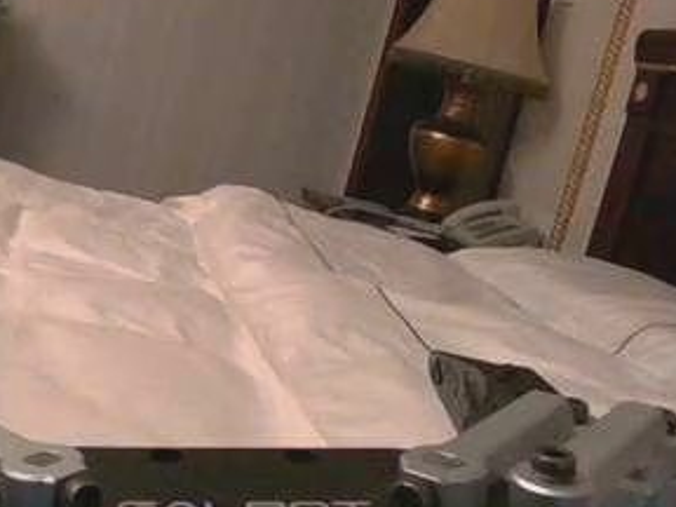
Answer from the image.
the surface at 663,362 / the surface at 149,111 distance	2.7 metres.
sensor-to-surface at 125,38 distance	3.6 metres.
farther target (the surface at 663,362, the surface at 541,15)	The surface at 541,15.
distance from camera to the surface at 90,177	3.7 metres.
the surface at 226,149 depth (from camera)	3.8 metres.
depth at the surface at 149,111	3.7 metres.
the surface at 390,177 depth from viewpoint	3.8 metres.
